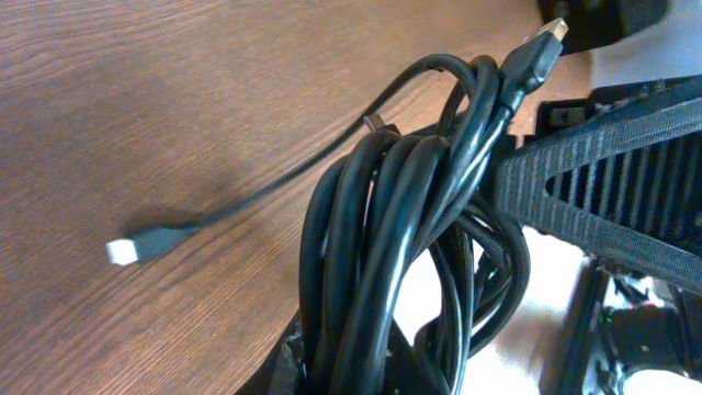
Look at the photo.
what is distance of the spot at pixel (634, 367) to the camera The depth is 368 mm.
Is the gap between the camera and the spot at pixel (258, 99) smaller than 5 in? No.
